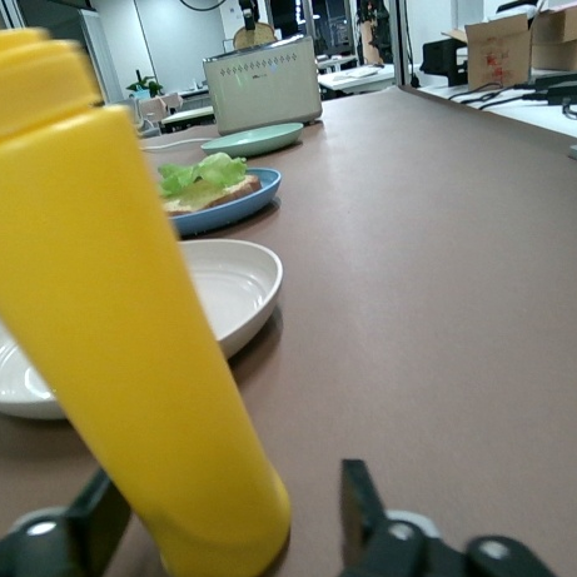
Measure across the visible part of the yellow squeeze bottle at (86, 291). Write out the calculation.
True span ≈ 4.0 cm
Edge pixels: (16, 340), (173, 232)
Span in the image = sqrt((173 - 16)^2 + (340 - 232)^2) = 191 px
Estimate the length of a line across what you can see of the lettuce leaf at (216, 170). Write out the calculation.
True span ≈ 9.4 cm
Edge pixels: (163, 180), (245, 166)
Span in the image = sqrt((245 - 163)^2 + (180 - 166)^2) = 83 px
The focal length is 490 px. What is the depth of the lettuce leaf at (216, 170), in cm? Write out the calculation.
Distance from the camera = focal length * true span / span in the image = 490 * 9.4 / 83 = 55.5 cm
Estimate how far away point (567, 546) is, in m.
0.134
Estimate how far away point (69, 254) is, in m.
0.091
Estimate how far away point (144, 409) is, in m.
0.109
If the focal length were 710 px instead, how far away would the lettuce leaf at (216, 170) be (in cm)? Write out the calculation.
Distance from the camera = focal length * true span / span in the image = 710 * 9.4 / 83 = 80.4 cm
